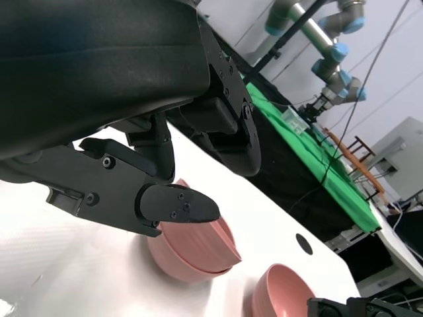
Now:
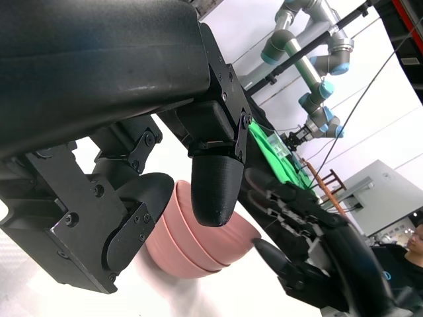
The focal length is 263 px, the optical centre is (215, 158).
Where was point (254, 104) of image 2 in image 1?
[264, 80]
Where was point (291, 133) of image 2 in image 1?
[308, 105]
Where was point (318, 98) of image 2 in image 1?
[332, 62]
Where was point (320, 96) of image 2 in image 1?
[333, 60]
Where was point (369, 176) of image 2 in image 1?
[401, 136]
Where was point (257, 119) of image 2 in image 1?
[269, 97]
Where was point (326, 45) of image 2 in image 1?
[334, 3]
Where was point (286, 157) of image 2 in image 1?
[305, 131]
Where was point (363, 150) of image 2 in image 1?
[391, 109]
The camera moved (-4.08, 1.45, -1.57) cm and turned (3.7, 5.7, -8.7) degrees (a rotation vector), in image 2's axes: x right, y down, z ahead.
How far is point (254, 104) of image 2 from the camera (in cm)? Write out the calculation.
Same point in image 1: (264, 80)
Lens distortion: small
Without the rotation = (264, 80) rotated by (-3.7, -5.7, 8.7) degrees = (246, 105)
Shift in x = 246 - 254 = -8 px, too small to triangulate
Depth by eye ≈ 143.0 cm
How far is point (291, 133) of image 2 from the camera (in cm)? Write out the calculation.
Same point in image 1: (308, 105)
Lens distortion: small
Without the rotation = (308, 105) rotated by (-3.7, -5.7, 8.7) degrees = (284, 136)
Shift in x = 284 - 291 = -7 px, too small to triangulate
Depth by eye ≈ 145.1 cm
